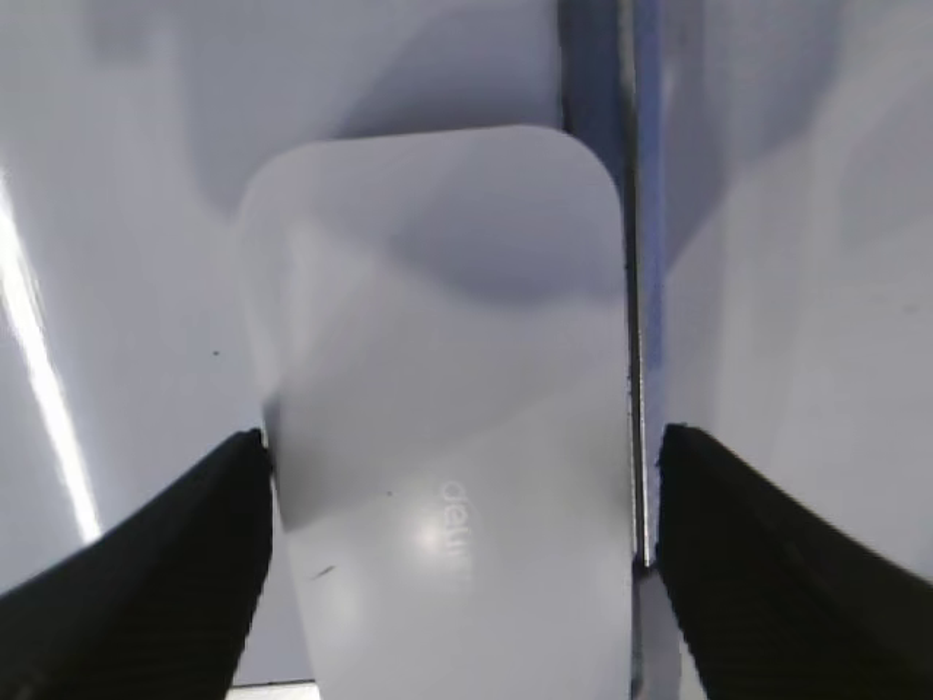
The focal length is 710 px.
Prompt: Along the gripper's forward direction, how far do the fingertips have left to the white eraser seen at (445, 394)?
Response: 0.3 in

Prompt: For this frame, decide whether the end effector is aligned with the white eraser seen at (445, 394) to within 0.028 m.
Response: yes

